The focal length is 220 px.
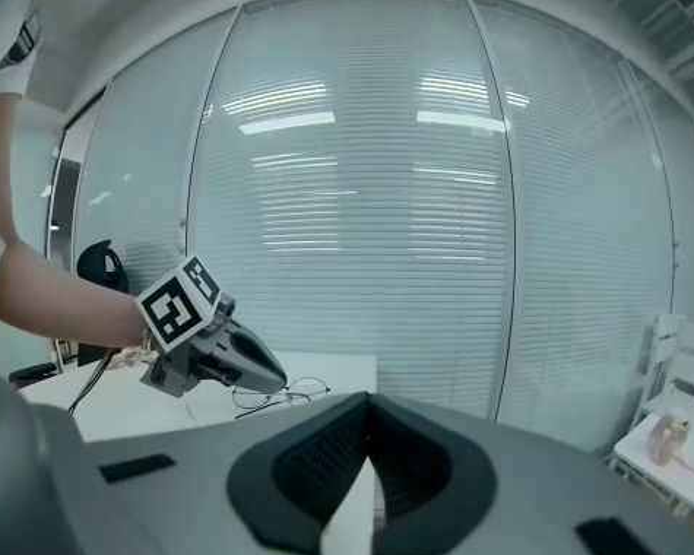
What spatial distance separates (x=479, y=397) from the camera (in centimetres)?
58.5

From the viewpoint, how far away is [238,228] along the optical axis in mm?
683

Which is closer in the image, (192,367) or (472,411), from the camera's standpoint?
(192,367)

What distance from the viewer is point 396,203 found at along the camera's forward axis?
0.603m

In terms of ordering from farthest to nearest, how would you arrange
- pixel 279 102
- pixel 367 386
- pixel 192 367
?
pixel 279 102 → pixel 367 386 → pixel 192 367

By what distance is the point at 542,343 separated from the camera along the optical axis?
53.4cm

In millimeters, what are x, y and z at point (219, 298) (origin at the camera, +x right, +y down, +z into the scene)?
(-153, 24, 252)

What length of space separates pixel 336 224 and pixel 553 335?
78.8 centimetres

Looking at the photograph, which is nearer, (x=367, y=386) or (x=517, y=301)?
(x=367, y=386)

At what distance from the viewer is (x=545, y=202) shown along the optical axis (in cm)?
52.0

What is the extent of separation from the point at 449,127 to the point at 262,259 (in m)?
0.706

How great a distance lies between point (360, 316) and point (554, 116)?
3.328 feet

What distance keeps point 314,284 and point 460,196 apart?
0.500 m

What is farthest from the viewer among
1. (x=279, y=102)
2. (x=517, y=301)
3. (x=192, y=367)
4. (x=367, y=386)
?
(x=279, y=102)

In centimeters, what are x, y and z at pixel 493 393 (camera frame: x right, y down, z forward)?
(47.3, 38.6, 57.5)

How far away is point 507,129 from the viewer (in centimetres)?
53.0

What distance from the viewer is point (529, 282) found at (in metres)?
0.539

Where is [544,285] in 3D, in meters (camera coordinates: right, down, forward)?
(0.614, 0.019, 0.530)

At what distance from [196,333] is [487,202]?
72.5 centimetres

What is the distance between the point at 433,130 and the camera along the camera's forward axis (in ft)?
1.890

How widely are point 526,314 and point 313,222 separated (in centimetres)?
71.2

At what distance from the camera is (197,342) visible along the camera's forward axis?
208 mm

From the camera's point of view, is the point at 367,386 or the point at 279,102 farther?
the point at 279,102
